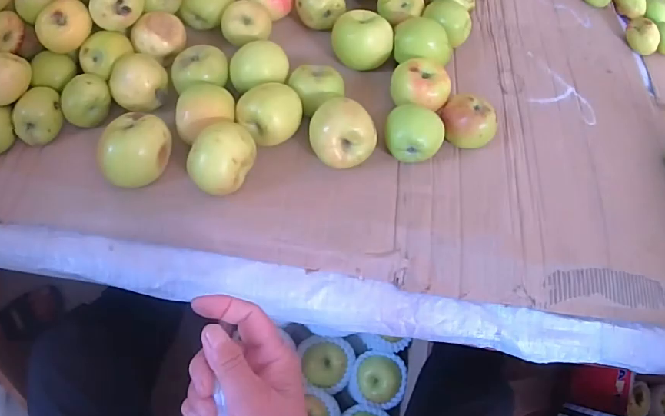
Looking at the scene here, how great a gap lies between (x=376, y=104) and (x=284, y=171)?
0.500 feet

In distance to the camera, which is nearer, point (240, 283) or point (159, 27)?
point (240, 283)

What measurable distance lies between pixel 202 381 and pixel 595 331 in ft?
1.27

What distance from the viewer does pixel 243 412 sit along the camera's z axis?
257 millimetres

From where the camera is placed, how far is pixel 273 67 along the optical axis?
465mm

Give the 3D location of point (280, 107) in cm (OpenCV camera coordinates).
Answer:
(-4.7, -9.4, 43.4)

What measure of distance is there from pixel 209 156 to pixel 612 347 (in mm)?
442

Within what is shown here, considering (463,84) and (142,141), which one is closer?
(142,141)

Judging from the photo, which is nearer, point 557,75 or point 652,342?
point 652,342

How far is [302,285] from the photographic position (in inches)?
16.38

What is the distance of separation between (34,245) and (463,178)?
1.449 ft

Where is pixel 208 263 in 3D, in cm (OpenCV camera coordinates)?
(-11.2, 4.9, 41.4)

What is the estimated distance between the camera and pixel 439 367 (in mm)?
538

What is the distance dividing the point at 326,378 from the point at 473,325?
0.909ft

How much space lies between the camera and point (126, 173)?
0.40 m

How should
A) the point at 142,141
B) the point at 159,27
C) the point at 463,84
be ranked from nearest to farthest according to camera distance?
the point at 142,141 → the point at 159,27 → the point at 463,84

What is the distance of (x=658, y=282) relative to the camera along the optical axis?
17.60 inches

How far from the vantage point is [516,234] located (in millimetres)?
451

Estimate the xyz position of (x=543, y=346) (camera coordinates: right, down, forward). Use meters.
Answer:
(0.209, 0.128, 0.413)

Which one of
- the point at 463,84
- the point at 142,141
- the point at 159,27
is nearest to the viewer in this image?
the point at 142,141

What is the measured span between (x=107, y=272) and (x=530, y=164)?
45.9cm

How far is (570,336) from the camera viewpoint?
41.9cm

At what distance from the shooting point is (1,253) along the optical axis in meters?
0.39
